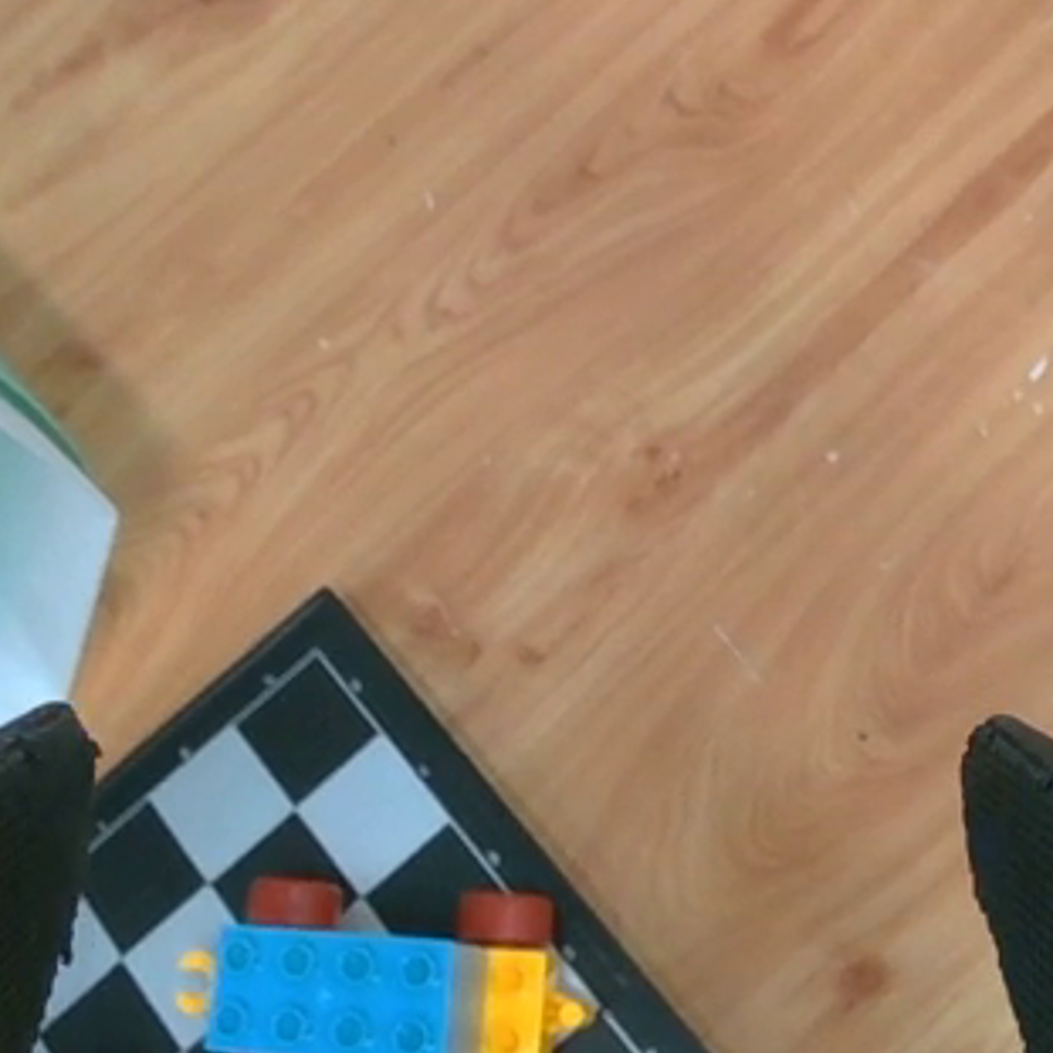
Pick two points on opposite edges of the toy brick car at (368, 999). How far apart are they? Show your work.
Real span ≈ 10.4 cm
Edge pixels: (196, 988), (588, 1014)
Apparent span = sqrt((588 - 196)^2 + (1014 - 988)^2) = 393 px
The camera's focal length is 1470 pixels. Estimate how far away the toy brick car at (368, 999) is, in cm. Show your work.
Distance = focal length * real span / apparent span = 1470 * 10.4 / 393 = 38.9 cm
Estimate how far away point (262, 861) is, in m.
0.45
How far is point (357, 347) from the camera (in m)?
0.52
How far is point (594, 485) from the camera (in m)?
0.48
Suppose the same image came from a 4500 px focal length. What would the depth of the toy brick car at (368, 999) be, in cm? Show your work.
Distance = focal length * real span / apparent span = 4500 * 10.4 / 393 = 119.1 cm
